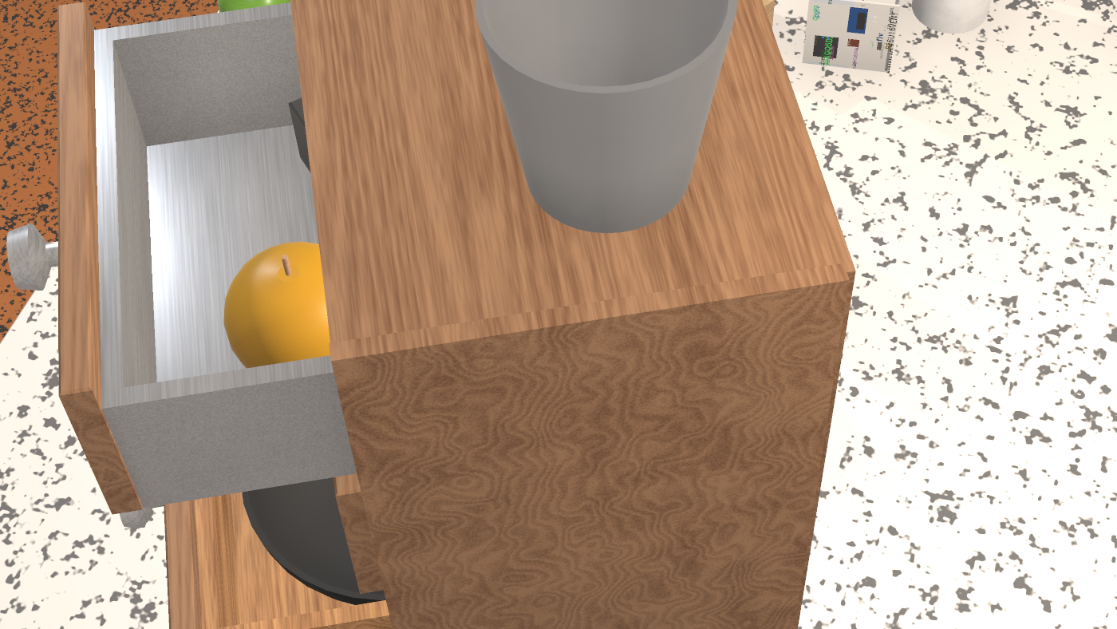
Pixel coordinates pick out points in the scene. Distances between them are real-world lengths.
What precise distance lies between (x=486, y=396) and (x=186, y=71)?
0.232 meters

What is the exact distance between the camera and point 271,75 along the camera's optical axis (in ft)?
2.641

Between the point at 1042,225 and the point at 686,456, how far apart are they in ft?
2.129

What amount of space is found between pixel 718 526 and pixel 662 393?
112 millimetres

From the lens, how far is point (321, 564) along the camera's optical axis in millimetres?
896

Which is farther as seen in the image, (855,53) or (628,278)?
(855,53)

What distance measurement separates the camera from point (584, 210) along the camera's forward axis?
0.655 m

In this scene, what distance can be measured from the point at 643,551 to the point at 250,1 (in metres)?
0.747

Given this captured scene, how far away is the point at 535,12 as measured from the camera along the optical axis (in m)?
0.657

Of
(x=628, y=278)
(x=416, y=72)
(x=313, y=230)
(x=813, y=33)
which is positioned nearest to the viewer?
(x=628, y=278)

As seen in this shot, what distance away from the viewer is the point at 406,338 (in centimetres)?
64.0

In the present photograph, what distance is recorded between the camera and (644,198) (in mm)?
650

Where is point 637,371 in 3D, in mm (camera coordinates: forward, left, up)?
(672, -30, -21)

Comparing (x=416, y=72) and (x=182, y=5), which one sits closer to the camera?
(x=416, y=72)

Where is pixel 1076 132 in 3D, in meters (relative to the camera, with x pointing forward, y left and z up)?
(1.343, -0.387, 0.136)

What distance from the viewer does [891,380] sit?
1214 millimetres

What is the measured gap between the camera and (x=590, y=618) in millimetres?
823

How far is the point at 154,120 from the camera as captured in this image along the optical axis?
815 mm

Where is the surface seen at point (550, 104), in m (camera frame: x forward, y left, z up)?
(0.601, 0.003, 0.070)

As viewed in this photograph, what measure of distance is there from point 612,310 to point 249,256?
0.211m

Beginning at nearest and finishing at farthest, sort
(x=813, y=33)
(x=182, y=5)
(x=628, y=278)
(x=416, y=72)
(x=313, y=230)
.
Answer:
(x=628, y=278), (x=416, y=72), (x=313, y=230), (x=813, y=33), (x=182, y=5)

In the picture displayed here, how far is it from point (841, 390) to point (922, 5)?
36.4 cm
